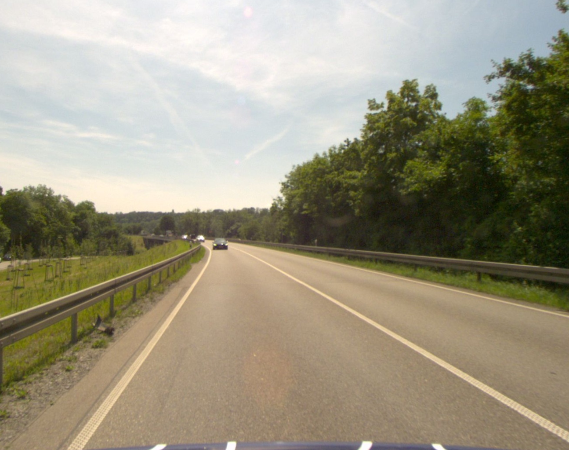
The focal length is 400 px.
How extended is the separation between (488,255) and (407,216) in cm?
724

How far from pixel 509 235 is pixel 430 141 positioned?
6.42 metres

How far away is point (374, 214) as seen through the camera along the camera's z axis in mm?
28122

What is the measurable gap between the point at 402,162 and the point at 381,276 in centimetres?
941

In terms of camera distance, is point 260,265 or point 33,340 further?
point 260,265

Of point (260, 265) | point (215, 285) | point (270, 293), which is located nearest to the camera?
point (270, 293)

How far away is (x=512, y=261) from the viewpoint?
47.7ft

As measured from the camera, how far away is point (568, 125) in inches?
417

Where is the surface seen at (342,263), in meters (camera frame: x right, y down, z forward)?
(3.07, 2.23, 23.05)

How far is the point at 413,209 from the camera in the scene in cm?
2283

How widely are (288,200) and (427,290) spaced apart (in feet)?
139

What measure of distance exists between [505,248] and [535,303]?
19.9 ft

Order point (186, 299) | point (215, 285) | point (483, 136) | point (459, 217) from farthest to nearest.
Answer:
point (459, 217), point (483, 136), point (215, 285), point (186, 299)

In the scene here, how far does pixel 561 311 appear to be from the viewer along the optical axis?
889 cm

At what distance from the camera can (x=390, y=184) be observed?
2410cm

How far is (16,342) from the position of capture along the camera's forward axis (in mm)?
4019

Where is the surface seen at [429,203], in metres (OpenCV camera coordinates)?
(7.32, -1.03, 22.18)

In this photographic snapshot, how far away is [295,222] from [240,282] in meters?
46.2

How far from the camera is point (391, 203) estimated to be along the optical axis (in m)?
23.9

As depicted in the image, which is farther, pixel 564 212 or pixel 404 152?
pixel 404 152

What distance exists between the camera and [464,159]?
17569 mm

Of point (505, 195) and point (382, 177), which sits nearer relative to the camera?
point (505, 195)

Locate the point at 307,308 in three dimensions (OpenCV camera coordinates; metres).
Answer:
(0.45, 1.93, 9.22)
